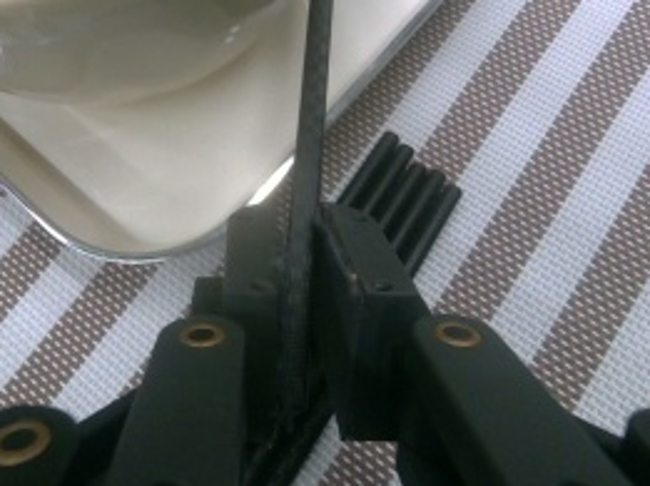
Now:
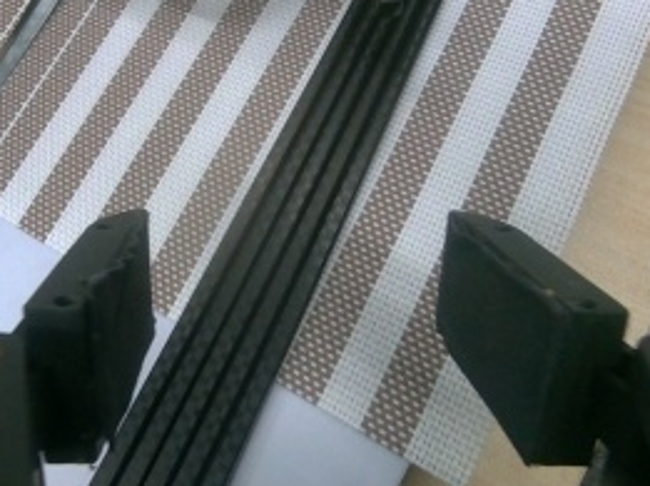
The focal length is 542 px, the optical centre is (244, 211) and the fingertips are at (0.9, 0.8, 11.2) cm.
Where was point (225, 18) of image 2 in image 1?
[95, 284]
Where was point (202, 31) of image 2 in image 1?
[66, 290]
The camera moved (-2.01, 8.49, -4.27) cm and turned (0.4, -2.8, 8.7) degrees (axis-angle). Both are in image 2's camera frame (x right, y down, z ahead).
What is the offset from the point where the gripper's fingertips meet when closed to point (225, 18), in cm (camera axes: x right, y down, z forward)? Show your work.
Same point in image 1: (95, 284)
Lens distortion: small
Without the rotation = (95, 284) rotated by (-0.4, 2.8, -8.7) degrees = (136, 306)
Shift in y = 306 - 18 = 288 px
Pixels from centre = 306 - 211 = 95 px
Depth = (focal length * move down - pixels from centre * move ahead) / shift = (542 * 8.49 - 95 * (-4.27)) / 288 = (4601.58 - (-405.65)) / 288 = 5007.23 / 288 = 17.4 cm
Right of the camera = (x - centre x) * depth / focal length = (225 - 244) * 17.4 / 542 = -0.6 cm
Down from the camera = (y - centre y) * depth / focal length = (18 - 211) * 17.4 / 542 = -6.2 cm
From the fingertips = (right, down, depth) - fingertips = (-0.6, -6.2, 17.4) - (0.9, 0.8, 11.2) = (-1.5, -7.0, 6.2) cm
Is that point where the fingertips would close? no
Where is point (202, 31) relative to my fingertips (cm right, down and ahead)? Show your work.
Same point in image 1: (66, 290)
Lens distortion: small
Without the rotation = (66, 290) rotated by (-0.4, 2.8, -8.7) degrees = (109, 316)
Shift in y = 316 - 31 = 285 px
Pixels from centre = 316 - 211 = 105 px
Depth = (focal length * move down - pixels from centre * move ahead) / shift = (542 * 8.49 - 105 * (-4.27)) / 285 = (4601.58 - (-448.35)) / 285 = 5049.93 / 285 = 17.7 cm
Right of the camera = (x - centre x) * depth / focal length = (202 - 244) * 17.7 / 542 = -1.4 cm
Down from the camera = (y - centre y) * depth / focal length = (31 - 211) * 17.7 / 542 = -5.9 cm
From the fingertips = (right, down, depth) - fingertips = (-1.4, -5.9, 17.7) - (0.9, 0.8, 11.2) = (-2.3, -6.7, 6.5) cm
Is that point where the fingertips would close? no
